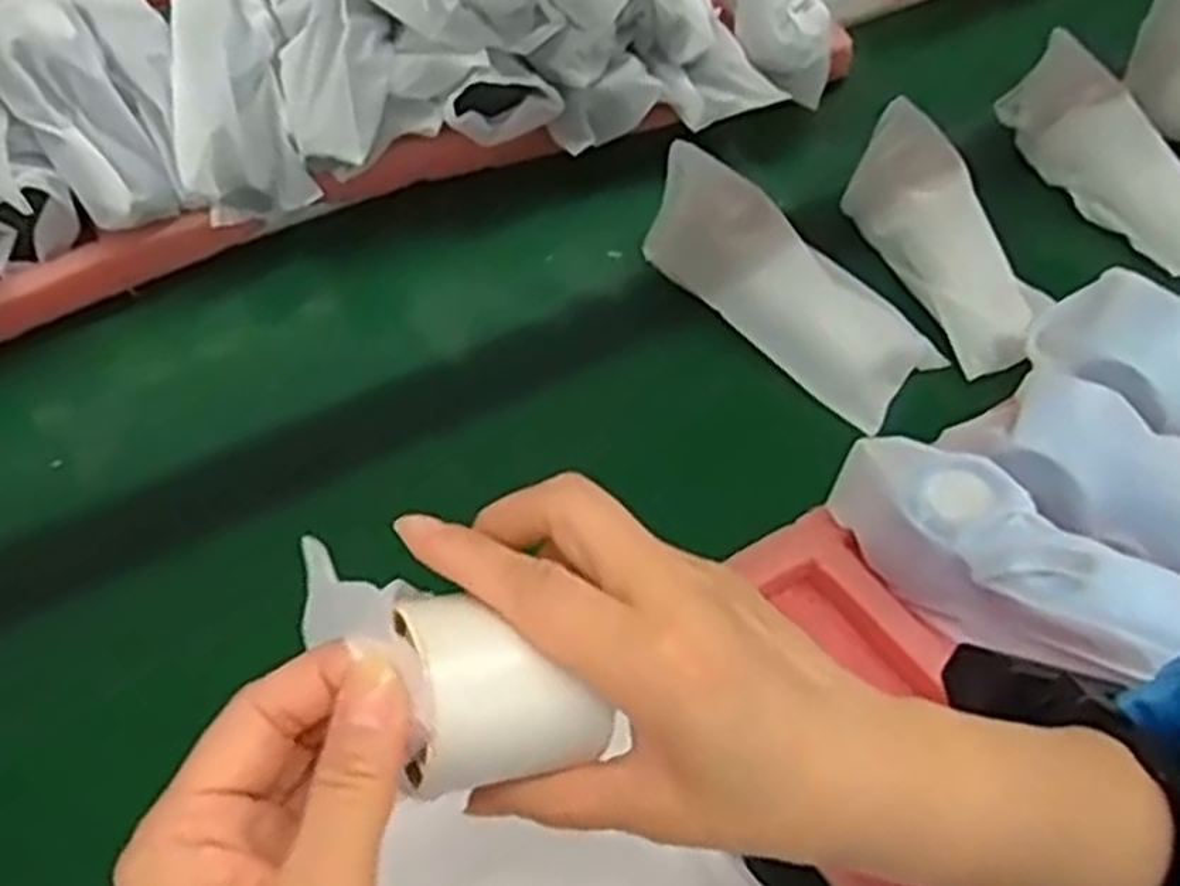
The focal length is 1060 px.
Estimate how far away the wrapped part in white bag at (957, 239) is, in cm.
66.6
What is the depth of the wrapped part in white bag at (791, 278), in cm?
64.0
